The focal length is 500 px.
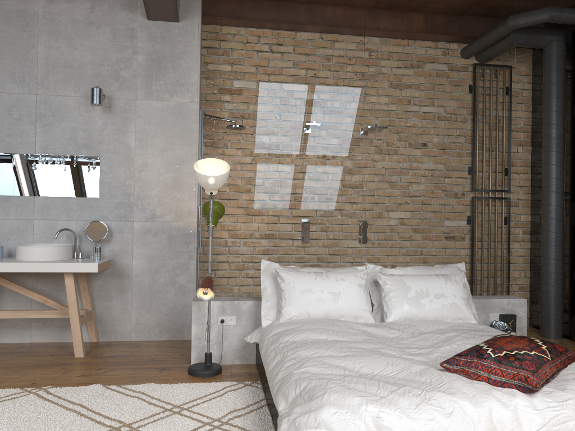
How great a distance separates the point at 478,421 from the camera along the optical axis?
2.04 meters

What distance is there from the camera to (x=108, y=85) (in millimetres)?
4582

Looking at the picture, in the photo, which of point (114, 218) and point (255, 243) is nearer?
point (255, 243)

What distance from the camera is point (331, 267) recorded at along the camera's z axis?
13.9ft

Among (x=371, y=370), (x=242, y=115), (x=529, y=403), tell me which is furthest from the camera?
(x=242, y=115)

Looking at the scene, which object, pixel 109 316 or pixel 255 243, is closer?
pixel 255 243

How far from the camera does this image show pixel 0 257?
425 centimetres

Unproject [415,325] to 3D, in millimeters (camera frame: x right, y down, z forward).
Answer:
(902, 779, 3515)

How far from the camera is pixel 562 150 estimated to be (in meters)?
4.96

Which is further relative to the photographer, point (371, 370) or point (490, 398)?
point (371, 370)

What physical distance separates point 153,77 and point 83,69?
0.62m

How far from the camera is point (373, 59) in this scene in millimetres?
4299

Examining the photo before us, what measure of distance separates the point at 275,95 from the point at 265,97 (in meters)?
0.09

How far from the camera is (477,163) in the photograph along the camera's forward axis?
4.43m

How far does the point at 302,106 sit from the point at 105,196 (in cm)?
198

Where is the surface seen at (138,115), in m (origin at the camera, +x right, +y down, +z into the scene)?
(-1.38, -0.92, 4.62)

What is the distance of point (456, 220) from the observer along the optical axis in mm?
4399

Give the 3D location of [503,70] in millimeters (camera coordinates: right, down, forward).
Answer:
(1943, -1306, 4480)

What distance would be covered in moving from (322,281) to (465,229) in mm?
1566

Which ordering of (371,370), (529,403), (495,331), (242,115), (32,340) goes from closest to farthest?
(529,403)
(371,370)
(495,331)
(242,115)
(32,340)

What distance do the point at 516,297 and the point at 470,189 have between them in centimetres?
103

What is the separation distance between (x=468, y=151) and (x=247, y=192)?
2.00m

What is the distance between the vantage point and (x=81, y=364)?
382cm
